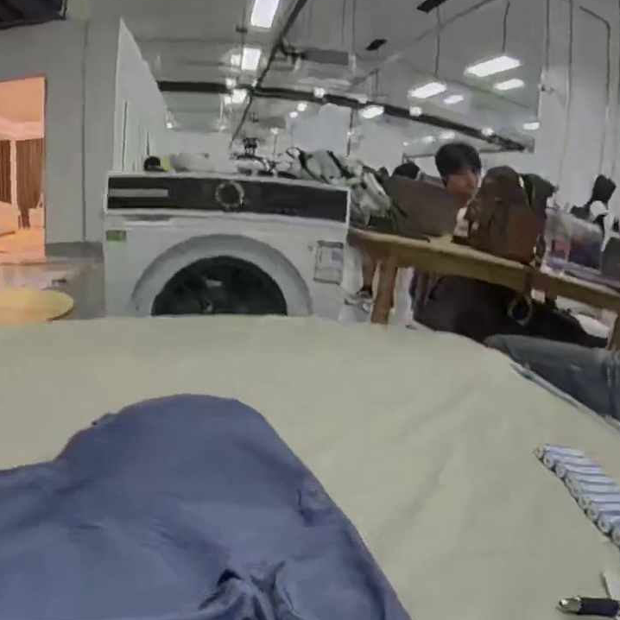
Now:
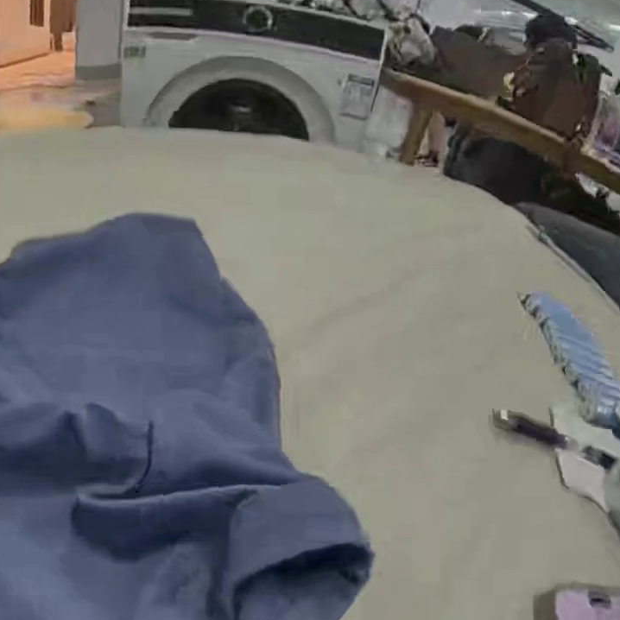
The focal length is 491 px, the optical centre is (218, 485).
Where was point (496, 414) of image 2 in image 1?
[562, 602]
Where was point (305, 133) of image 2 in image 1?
[282, 302]
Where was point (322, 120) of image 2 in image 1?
[297, 288]
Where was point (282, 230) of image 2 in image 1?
[308, 430]
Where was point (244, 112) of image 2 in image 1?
[217, 286]
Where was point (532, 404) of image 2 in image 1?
[586, 578]
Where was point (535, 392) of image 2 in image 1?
[583, 560]
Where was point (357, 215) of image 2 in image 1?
[370, 398]
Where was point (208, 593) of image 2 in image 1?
out of view
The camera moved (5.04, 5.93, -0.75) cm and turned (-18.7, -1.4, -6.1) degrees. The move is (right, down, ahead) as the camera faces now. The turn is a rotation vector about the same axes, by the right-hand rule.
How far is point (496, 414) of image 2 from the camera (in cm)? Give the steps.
In image 1: (562, 602)
Lens distortion: too large to triangulate
Depth ≈ 30.1 cm
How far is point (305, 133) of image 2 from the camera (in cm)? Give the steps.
In image 1: (282, 302)
Lens distortion: too large to triangulate
Depth ≈ 98.5 cm
